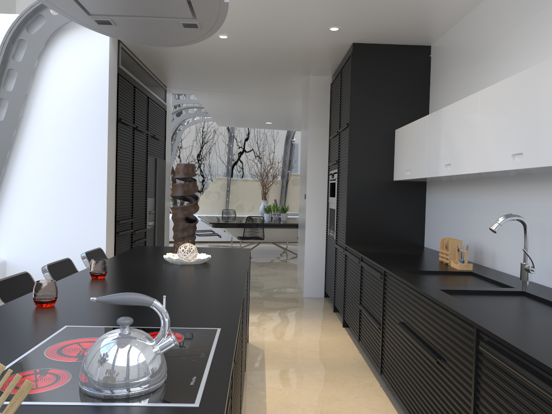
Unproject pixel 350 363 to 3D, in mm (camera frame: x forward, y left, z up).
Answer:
(3872, -600, -1264)

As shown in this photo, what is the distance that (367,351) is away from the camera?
150 inches

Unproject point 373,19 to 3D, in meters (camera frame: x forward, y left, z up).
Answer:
(4.18, -0.85, 1.64)

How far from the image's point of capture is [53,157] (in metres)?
4.69

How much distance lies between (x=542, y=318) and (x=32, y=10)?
190 inches

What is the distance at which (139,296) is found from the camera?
1.25m

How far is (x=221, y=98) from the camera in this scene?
26.0 ft

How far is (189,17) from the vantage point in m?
1.60

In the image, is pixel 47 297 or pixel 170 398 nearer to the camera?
pixel 170 398

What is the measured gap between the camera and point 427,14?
4.04 metres

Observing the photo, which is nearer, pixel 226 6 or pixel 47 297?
pixel 226 6

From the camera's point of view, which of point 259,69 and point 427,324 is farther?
point 259,69

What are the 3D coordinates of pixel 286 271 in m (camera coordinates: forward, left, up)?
(8.36, -0.18, -1.13)

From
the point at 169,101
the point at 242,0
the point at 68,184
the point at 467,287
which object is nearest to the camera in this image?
the point at 467,287

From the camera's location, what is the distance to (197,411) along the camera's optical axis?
1.09 m

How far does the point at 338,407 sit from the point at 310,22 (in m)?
3.20

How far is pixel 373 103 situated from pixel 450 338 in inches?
123

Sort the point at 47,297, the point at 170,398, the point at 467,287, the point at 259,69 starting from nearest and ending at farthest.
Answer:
the point at 170,398, the point at 47,297, the point at 467,287, the point at 259,69

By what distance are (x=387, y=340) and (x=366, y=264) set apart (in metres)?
0.75

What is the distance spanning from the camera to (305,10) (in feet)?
13.2

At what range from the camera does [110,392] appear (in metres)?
1.15

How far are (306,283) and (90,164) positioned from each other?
3.10 meters

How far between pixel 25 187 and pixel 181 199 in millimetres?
3834
